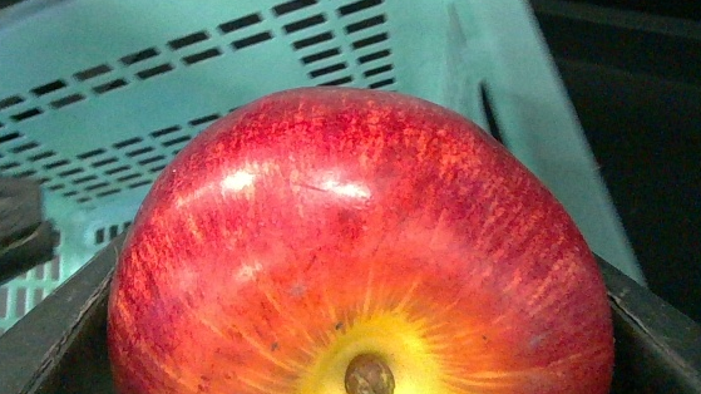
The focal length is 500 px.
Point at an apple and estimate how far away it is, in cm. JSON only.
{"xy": [345, 259], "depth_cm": 6.1}
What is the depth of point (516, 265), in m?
0.063
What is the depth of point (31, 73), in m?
0.269
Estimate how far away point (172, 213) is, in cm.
6.8
